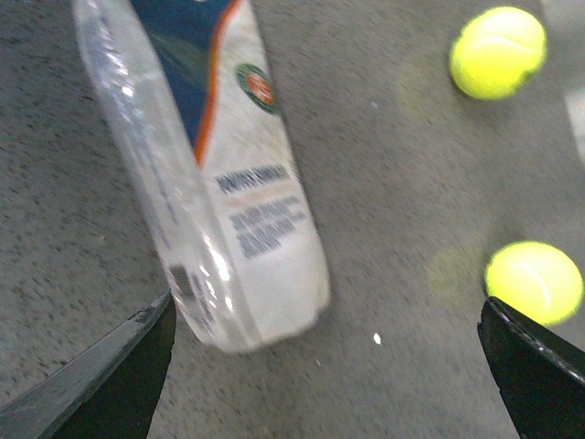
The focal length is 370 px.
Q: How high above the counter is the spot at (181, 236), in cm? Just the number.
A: 6.2
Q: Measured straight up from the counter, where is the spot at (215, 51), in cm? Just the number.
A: 5.4
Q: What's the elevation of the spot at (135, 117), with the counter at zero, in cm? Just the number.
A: 6.5
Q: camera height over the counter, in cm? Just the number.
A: 21.9
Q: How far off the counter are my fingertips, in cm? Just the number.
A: 13.1
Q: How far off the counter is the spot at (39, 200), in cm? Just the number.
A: 0.0
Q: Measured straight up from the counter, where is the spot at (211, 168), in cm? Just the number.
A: 6.5
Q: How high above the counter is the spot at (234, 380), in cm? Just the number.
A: 0.0
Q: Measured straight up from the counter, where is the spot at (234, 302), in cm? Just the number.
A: 6.8
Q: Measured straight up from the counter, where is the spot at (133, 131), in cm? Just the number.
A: 6.2
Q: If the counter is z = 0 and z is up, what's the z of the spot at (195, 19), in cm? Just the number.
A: 5.4
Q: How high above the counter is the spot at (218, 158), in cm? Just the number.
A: 6.3
